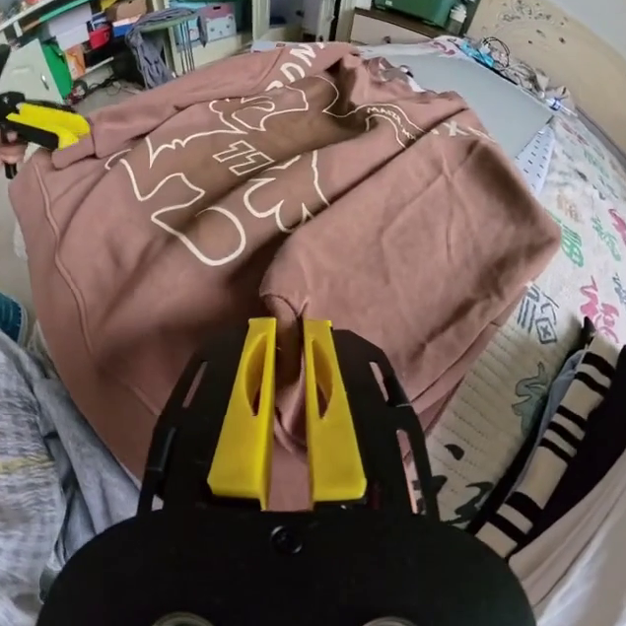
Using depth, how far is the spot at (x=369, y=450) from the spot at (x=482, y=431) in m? 0.181 meters
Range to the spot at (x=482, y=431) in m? 0.187 meters
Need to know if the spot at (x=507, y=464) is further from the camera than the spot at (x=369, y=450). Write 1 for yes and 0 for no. 1
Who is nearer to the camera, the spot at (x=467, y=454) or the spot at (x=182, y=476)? the spot at (x=182, y=476)
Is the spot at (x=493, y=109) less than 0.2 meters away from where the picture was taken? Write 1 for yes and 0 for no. 0
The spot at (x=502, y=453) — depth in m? 0.181 meters
